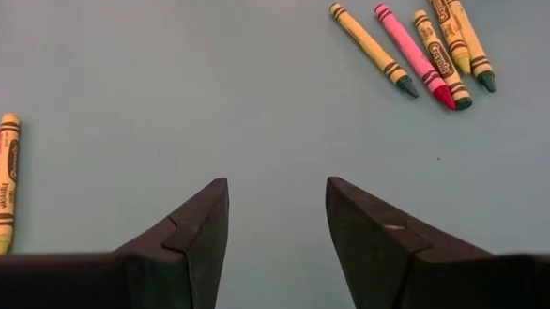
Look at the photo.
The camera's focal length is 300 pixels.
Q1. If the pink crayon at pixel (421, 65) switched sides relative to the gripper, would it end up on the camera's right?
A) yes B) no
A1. B

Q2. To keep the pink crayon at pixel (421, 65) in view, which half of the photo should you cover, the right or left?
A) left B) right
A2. A

